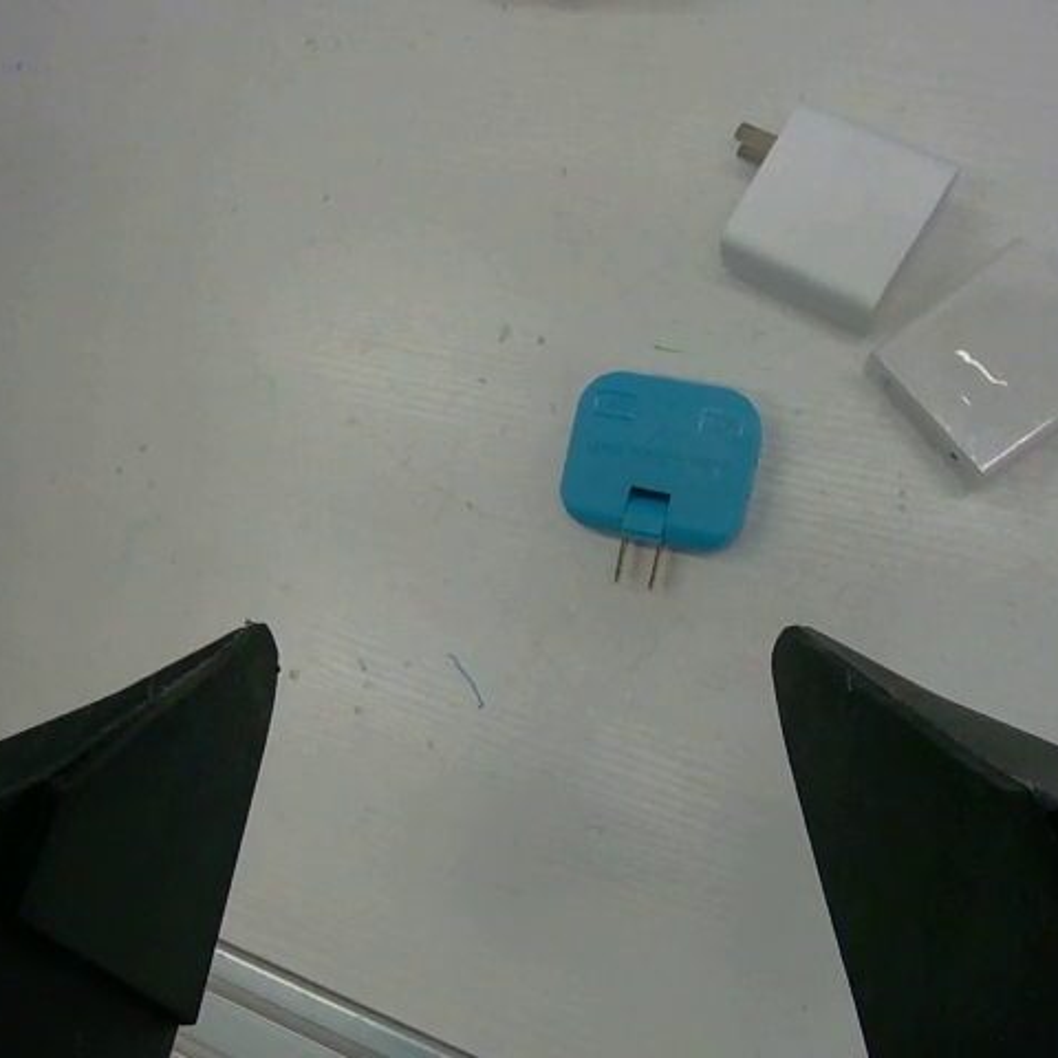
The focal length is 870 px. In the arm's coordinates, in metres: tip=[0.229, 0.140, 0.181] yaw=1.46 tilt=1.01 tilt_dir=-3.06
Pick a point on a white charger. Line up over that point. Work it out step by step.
White charger: pixel (1015, 351)
Spot straight below the gripper: (666, 641)
Offset right in the picture ~ 0.111 m
Offset up in the picture ~ 0.087 m
Picture right, in the arm's axes = (cos(yaw), sin(yaw)) = (cos(1.46), sin(1.46)) = (0.111, 0.994)
Picture up, in the arm's axes = (-sin(yaw), cos(yaw)) = (-0.994, 0.111)
Move = offset right * picture right + offset up * picture up = 0.111 * (0.111, 0.994) + 0.087 * (-0.994, 0.111) = (-0.074, 0.120) m
New position = tip + move = (0.229, 0.140) + (-0.074, 0.120) = (0.155, 0.260) m
Distance to move = sqrt((-0.074)**2 + 0.120**2) = 0.141 m
Lined up to begin with (within 0.02 m)? 0.141 >= 0.02, so no
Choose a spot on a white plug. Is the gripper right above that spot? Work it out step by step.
White plug: pixel (838, 203)
Spot straight below the gripper: (666, 641)
Offset right in the picture ~ 0.062 m
Offset up in the picture ~ 0.138 m
Picture right, in the arm's axes = (cos(yaw), sin(yaw)) = (cos(1.46), sin(1.46)) = (0.111, 0.994)
Picture up, in the arm's axes = (-sin(yaw), cos(yaw)) = (-0.994, 0.111)
Move = offset right * picture right + offset up * picture up = 0.062 * (0.111, 0.994) + 0.138 * (-0.994, 0.111) = (-0.130, 0.077) m
New position = tip + move = (0.229, 0.140) + (-0.130, 0.077) = (0.099, 0.217) m
Distance to move = sqrt((-0.130)**2 + 0.077**2) = 0.151 m
Lined up (within 0.02 m)? 0.151 >= 0.02, so no
